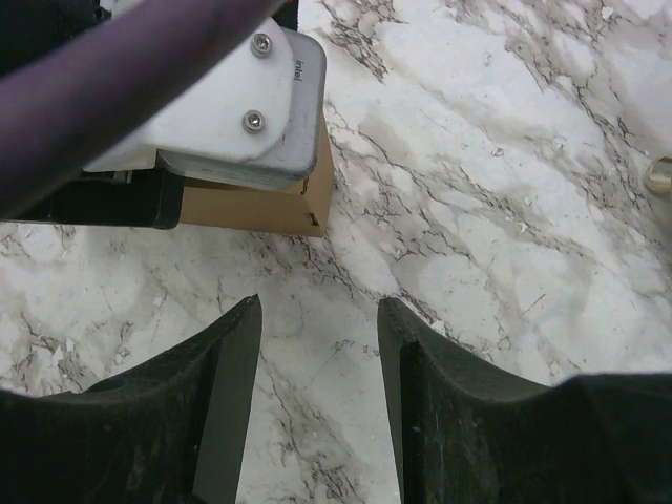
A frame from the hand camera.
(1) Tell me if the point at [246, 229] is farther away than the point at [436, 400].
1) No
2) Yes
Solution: 2
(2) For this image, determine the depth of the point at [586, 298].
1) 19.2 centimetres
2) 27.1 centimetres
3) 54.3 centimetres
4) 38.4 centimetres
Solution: 2
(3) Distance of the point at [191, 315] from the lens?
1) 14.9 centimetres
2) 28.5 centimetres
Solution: 2
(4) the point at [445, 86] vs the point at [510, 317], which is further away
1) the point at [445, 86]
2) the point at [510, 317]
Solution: 1
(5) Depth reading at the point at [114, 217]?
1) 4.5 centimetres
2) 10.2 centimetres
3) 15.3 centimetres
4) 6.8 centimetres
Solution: 3
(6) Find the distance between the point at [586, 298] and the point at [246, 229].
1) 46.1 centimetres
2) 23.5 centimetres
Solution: 2
